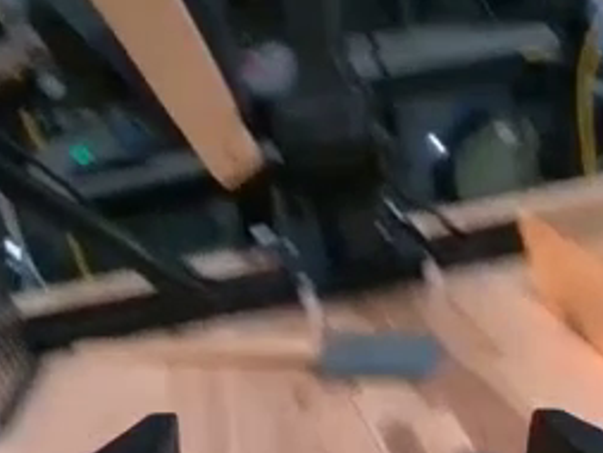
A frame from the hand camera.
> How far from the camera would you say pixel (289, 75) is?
About 63.0 centimeters
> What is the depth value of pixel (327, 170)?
About 63.4 centimeters
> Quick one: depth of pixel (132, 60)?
About 26.5 centimeters
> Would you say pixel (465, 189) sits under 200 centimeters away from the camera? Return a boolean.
False
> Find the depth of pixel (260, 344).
About 59.3 centimeters
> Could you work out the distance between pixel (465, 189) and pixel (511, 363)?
About 336.0 centimeters
